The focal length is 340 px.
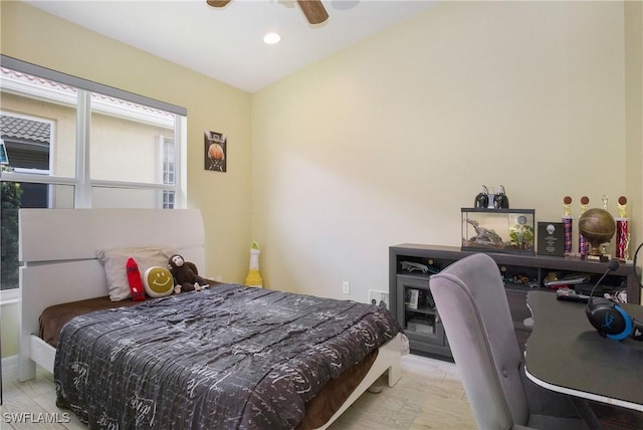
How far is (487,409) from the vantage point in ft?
3.03

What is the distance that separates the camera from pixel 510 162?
2850 millimetres

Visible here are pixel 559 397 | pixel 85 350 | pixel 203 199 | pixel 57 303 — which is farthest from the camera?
pixel 203 199

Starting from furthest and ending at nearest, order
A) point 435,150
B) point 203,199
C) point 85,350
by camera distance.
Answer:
point 203,199
point 435,150
point 85,350

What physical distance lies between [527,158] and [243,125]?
10.3 ft

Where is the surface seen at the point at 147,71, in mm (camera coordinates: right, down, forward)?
(-1659, -1362, 3189)

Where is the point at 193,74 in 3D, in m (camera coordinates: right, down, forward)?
(-1.38, -1.51, 3.62)

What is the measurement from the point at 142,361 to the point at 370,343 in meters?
1.21

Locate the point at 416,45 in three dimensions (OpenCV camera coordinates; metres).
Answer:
(0.92, -1.65, 3.26)

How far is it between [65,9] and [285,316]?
9.19 feet

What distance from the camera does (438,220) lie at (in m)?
3.14

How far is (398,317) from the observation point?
2.94 meters

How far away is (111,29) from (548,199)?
12.7ft

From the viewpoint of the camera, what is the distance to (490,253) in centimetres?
259

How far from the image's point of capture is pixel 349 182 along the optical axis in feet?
11.9

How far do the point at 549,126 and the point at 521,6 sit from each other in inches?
40.7

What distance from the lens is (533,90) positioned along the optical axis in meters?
2.75

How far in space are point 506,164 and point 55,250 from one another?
3636mm

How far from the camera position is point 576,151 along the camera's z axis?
261 centimetres

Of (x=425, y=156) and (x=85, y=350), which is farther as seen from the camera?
(x=425, y=156)

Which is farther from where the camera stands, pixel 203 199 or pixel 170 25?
pixel 203 199

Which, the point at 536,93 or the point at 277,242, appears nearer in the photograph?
the point at 536,93

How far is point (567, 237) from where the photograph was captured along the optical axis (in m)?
2.47
